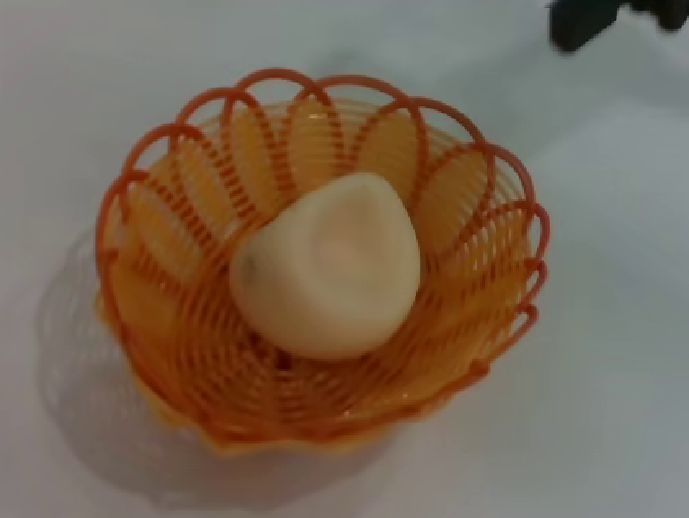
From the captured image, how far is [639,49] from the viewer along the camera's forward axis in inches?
22.14

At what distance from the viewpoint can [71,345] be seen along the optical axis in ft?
1.018

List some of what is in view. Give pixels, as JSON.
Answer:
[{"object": "basket", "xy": [320, 285]}]

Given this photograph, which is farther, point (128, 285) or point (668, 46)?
point (668, 46)

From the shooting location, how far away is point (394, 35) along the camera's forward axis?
0.497 meters

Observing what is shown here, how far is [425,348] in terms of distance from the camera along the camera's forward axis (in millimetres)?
325

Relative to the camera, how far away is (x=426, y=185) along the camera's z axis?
1.231ft

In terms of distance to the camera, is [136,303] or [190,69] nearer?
[136,303]

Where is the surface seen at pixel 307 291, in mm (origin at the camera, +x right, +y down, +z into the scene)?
(-11, 10, 297)

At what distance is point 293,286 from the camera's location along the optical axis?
29.6 centimetres

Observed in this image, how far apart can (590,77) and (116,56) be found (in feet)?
0.808

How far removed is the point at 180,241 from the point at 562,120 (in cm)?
23.9

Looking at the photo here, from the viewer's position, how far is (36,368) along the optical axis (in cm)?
30.0

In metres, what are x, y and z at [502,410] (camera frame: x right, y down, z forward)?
(0.055, 0.053, 0.343)

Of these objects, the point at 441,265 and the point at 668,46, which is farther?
the point at 668,46

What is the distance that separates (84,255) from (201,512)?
0.103 m

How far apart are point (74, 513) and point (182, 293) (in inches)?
3.06

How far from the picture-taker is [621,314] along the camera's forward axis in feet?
1.306
